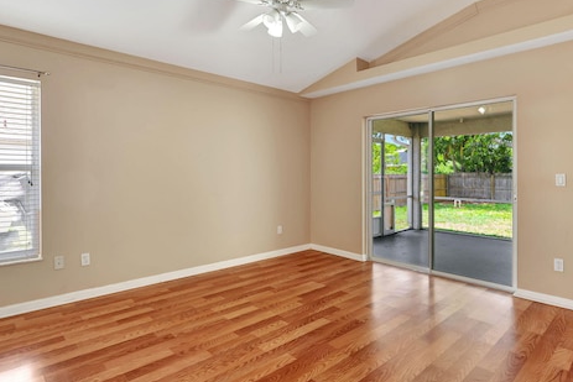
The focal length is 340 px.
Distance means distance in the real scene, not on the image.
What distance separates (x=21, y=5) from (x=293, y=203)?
12.8 feet

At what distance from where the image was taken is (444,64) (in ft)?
12.4

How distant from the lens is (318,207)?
219 inches

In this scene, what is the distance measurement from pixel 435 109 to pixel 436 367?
2.94m

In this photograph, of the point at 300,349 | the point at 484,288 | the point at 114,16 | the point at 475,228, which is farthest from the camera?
the point at 475,228

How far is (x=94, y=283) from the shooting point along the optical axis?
364cm

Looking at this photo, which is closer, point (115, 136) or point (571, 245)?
point (571, 245)

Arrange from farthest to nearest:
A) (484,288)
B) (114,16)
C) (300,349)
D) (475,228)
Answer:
(475,228)
(484,288)
(114,16)
(300,349)

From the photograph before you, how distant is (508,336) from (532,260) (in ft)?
3.77

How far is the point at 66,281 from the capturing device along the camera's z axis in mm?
3475

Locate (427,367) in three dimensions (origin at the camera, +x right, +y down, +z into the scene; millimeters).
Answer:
(925, 1153, 2241)

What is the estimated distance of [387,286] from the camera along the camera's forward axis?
381 cm

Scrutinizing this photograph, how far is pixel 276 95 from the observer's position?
5.10 m

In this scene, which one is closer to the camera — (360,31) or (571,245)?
(571,245)

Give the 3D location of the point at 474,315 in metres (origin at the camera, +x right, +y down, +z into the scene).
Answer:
(1.67, 1.10, 3.01)

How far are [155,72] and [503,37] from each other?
3.73 metres

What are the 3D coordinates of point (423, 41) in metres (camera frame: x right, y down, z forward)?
(1.66, -1.81, 3.98)

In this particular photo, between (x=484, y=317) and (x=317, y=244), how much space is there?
291 centimetres

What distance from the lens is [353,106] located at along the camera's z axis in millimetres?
4974

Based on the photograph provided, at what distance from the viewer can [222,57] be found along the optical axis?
158 inches

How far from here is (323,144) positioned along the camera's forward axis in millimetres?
5435

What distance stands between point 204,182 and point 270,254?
1.52 meters
